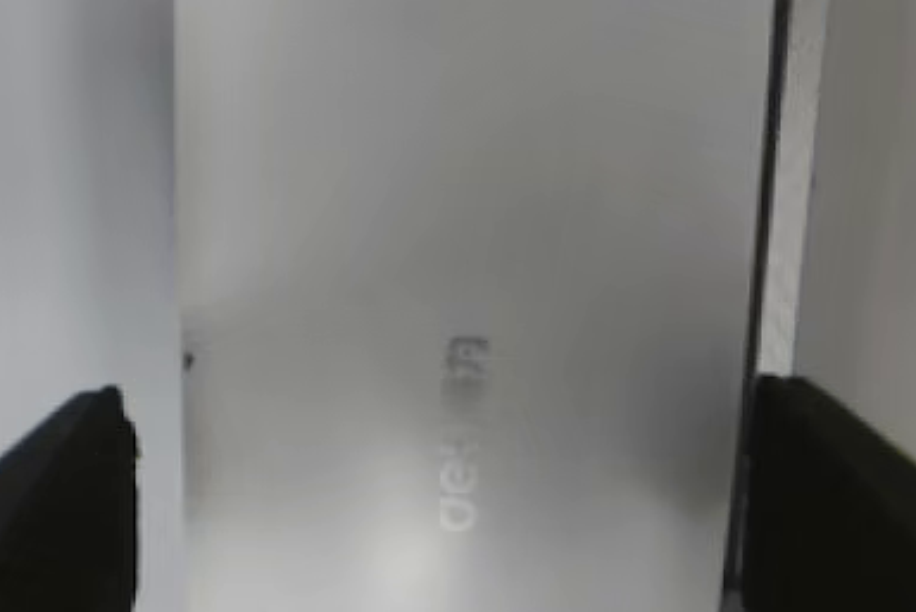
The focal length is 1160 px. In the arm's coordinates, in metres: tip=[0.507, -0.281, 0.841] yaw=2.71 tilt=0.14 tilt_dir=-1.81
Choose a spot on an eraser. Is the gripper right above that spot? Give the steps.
Eraser: at (465, 167)
Spot straight below the gripper: (435, 414)
Gap right in the picture ≈ 0.004 m
Gap up in the picture ≈ 0.028 m
Picture right, in the arm's axes = (cos(yaw), sin(yaw)) = (cos(2.71), sin(2.71)) = (-0.908, 0.418)
Picture up, in the arm's axes = (-sin(yaw), cos(yaw)) = (-0.418, -0.908)
Move = gap right * picture right + gap up * picture up = 0.004 * (-0.908, 0.418) + 0.028 * (-0.418, -0.908) = (-0.015, -0.024) m
Target = tip + move = (0.507, -0.281) + (-0.015, -0.024) = (0.492, -0.305) m
Distance to move = sqrt((-0.015)^2 + (-0.024)^2) = 0.028 m
Lined up (within 0.02 m)? 0.028 >= 0.02, so no
